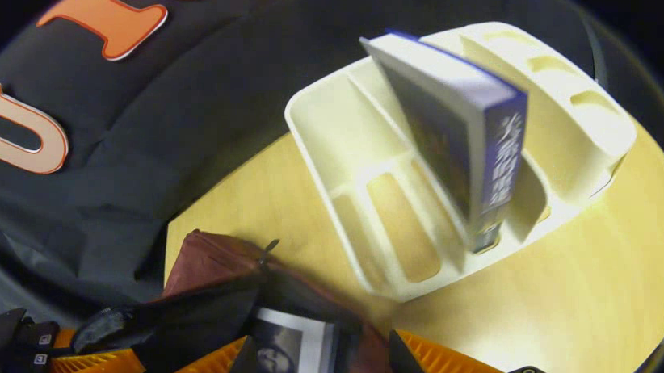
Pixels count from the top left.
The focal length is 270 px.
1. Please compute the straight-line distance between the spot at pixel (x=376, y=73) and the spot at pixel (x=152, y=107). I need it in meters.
Best guess: 0.347 meters.
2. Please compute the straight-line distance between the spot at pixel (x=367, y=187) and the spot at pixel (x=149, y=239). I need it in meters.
Best guess: 0.634 meters.
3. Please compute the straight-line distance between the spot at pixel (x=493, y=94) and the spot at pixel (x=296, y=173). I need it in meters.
Best guess: 0.416 meters.
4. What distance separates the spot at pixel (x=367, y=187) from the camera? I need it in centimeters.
About 38.3 centimeters.
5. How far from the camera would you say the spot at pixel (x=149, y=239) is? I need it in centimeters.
It's roughly 60.3 centimeters from the lens.
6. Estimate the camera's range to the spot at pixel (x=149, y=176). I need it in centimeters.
Somewhere near 46.3 centimeters.
